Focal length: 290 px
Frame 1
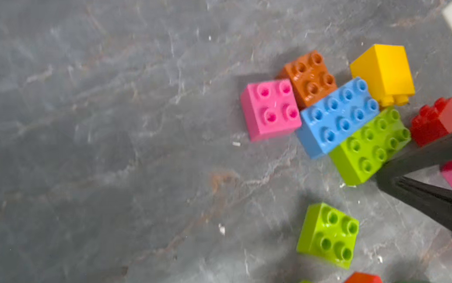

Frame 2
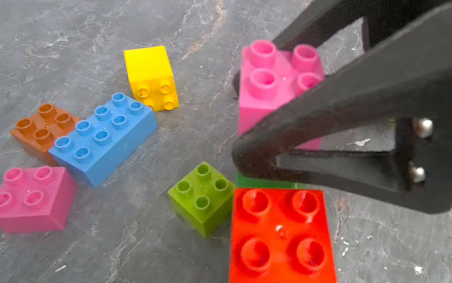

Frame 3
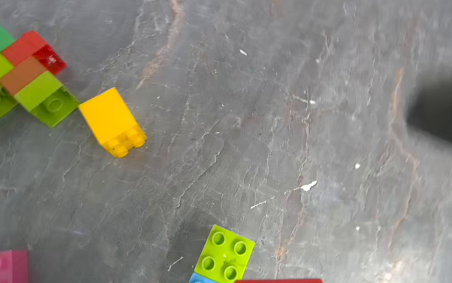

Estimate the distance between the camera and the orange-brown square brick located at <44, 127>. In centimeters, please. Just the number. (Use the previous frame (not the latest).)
22.9
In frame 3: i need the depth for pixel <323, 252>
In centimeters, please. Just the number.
25.4
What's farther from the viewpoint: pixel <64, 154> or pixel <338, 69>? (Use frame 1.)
pixel <338, 69>
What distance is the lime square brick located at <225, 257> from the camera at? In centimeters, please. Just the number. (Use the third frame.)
20.3
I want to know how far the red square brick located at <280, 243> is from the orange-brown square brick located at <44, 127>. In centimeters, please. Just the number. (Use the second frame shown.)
20.0
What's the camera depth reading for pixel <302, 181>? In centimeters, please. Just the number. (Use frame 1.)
20.5
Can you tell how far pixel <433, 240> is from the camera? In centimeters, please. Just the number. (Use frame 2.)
18.1
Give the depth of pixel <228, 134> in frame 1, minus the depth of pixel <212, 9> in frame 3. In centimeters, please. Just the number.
-14.4
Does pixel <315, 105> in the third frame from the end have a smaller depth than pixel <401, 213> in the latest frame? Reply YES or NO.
YES
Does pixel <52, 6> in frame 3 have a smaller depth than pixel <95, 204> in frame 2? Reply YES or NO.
NO
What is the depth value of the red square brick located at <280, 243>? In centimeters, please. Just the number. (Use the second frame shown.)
8.9
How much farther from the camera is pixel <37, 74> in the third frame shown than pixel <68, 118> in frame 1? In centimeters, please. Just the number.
10.1
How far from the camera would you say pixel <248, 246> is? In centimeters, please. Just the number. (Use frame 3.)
20.2
